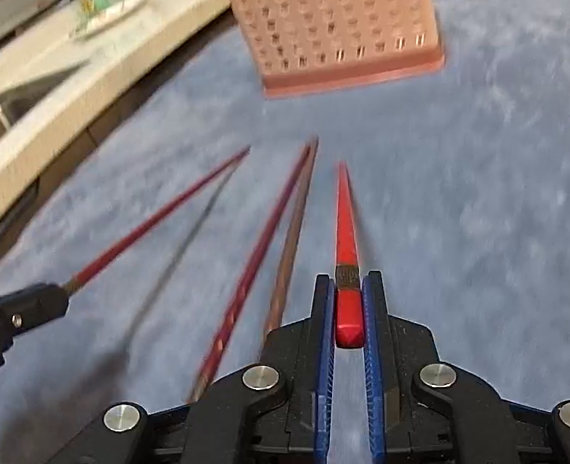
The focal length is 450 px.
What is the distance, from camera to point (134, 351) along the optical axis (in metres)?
0.27

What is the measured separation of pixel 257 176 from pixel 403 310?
0.561 feet

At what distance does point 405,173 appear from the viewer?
29.7cm

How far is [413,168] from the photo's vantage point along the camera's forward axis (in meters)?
0.30

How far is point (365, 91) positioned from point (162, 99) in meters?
0.28

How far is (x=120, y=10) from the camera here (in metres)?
0.90

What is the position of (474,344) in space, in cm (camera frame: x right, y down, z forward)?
(8.9, 5.6, 19.9)

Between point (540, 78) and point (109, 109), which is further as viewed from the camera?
point (109, 109)

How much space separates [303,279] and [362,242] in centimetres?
4.2

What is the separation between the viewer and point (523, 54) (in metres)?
0.35

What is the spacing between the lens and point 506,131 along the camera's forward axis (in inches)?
11.39

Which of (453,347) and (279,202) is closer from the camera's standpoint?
(453,347)

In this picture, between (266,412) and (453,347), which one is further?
(453,347)

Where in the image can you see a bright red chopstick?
(347, 221)

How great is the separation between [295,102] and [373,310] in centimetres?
35.1

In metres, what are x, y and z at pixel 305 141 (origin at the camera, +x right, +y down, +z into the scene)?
(0.016, -0.073, 0.364)

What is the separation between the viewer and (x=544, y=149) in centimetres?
26.3

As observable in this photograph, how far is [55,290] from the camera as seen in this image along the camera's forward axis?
8.47 inches
